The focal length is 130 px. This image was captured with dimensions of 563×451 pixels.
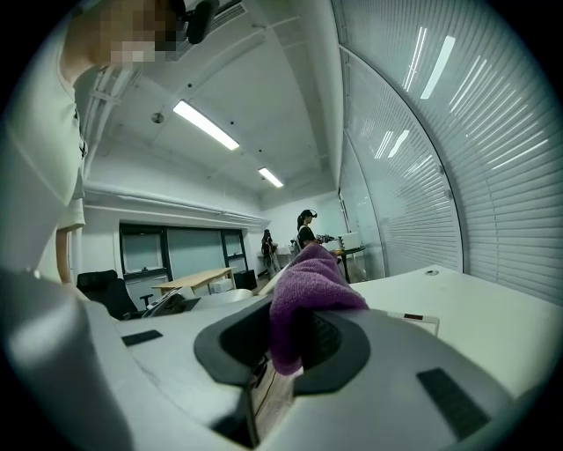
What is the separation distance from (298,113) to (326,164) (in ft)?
7.803

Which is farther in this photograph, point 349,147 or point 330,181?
point 330,181

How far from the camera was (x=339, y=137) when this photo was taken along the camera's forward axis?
1.834 metres

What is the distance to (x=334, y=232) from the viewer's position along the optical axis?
4289mm

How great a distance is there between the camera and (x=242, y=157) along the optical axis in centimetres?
307.4

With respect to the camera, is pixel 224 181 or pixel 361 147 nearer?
pixel 361 147

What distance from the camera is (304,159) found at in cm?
383.8

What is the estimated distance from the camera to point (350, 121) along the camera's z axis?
120.2 cm

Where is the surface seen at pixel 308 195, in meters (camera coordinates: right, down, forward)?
(0.906, -1.210, 4.732)

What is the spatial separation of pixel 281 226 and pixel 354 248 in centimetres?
322.7

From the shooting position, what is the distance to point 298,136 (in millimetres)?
2868

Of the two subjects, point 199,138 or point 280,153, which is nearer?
point 199,138

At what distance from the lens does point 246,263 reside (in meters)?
4.425

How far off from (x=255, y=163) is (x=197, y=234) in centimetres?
243.2

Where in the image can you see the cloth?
[308, 286]

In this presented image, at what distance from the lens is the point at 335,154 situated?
2598 mm

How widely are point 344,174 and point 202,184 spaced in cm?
334.9

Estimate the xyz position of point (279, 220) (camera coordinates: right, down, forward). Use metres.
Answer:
(-0.161, -0.285, 5.010)
